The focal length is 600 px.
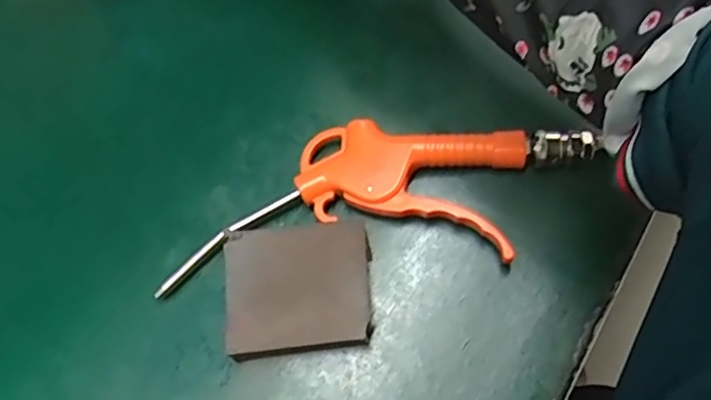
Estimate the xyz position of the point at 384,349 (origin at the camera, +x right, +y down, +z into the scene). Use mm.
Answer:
(17, 85, 342)

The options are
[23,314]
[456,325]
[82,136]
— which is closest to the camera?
[456,325]

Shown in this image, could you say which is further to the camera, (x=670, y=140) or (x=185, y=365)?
(x=185, y=365)

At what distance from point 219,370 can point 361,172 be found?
140 millimetres

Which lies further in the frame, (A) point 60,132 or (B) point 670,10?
(A) point 60,132

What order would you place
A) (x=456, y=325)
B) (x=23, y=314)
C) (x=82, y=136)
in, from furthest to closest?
1. (x=82, y=136)
2. (x=23, y=314)
3. (x=456, y=325)

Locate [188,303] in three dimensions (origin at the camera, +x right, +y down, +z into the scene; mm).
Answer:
(-98, 61, 363)

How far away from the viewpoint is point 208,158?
1.313ft

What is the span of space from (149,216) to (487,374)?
9.10 inches

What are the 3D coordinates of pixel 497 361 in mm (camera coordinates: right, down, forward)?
(79, 90, 332)

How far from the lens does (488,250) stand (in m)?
0.356

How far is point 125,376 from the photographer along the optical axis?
1.160 feet

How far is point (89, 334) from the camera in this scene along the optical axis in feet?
1.202

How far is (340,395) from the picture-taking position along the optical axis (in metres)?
0.335

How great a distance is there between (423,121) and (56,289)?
0.838 ft

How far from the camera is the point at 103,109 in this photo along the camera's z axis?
1.463 ft

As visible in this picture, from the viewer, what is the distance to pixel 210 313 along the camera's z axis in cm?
35.9

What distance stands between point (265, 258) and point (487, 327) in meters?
0.132

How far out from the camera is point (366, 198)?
355 mm

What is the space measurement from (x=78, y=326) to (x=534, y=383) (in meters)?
0.268

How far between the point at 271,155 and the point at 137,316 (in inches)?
4.92

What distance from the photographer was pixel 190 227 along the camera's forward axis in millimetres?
382
